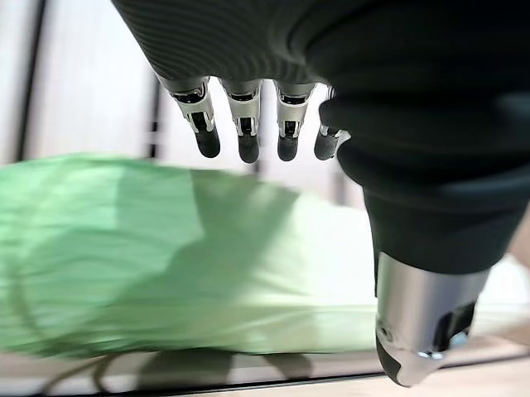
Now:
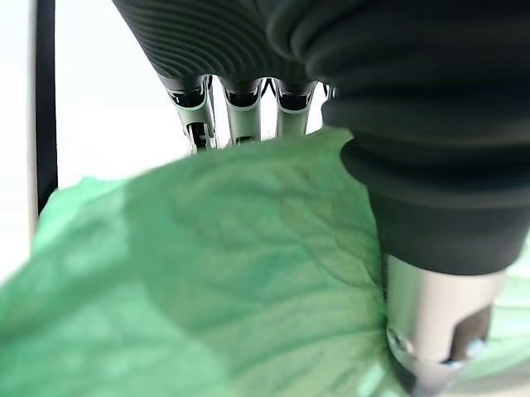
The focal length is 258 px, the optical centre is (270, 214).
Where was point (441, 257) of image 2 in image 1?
on the gripper
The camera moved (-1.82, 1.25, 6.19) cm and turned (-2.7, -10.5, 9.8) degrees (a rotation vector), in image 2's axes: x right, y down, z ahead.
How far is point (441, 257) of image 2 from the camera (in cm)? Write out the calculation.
Match in image 1: it moves with the camera, so can't triangulate
Depth ≈ 6.3 cm
